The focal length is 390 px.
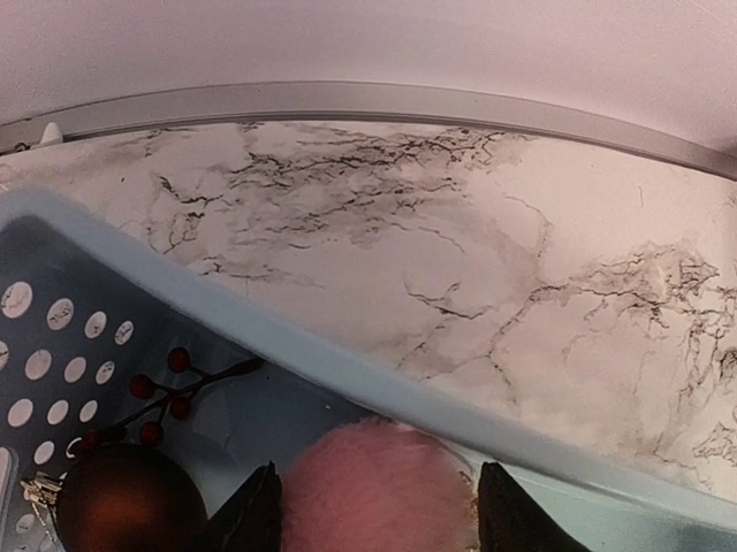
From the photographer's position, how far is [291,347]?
130 mm

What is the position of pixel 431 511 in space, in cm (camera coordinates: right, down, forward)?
(1.4, 5.6, 8.5)

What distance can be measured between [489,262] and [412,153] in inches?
2.17

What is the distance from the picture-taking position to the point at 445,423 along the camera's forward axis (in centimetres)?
13.0

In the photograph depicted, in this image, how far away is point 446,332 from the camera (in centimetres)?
14.0

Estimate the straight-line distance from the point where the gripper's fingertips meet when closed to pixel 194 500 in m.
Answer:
0.059

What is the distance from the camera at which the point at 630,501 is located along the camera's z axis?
12.8cm

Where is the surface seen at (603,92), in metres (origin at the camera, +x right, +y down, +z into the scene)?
(0.128, -0.107, 0.174)

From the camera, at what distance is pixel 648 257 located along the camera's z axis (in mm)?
158

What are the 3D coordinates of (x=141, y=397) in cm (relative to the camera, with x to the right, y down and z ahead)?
(-7.6, 3.7, 10.7)

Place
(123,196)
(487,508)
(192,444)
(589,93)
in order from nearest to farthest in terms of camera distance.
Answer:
1. (487,508)
2. (192,444)
3. (123,196)
4. (589,93)

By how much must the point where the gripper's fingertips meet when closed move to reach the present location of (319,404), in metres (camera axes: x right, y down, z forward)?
(-0.020, -0.013, 0.033)

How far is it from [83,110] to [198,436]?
184 millimetres

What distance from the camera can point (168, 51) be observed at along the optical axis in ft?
0.469

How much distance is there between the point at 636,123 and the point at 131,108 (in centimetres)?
28.5

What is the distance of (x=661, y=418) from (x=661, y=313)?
0.050m

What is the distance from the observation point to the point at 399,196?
0.493 feet

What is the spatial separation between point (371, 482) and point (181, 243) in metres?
0.110

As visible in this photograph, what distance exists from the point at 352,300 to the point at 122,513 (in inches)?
4.07

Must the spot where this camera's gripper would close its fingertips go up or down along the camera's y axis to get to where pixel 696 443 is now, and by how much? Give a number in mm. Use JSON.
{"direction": "down", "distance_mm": 28}

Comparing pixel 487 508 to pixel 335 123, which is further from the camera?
pixel 335 123

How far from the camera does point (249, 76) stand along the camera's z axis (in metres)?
0.168

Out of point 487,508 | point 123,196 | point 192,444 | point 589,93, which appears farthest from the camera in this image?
point 589,93

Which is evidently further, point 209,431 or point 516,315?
point 516,315

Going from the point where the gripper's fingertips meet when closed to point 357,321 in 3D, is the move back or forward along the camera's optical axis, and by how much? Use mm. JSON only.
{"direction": "forward", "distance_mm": 45}

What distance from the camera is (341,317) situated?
137 millimetres
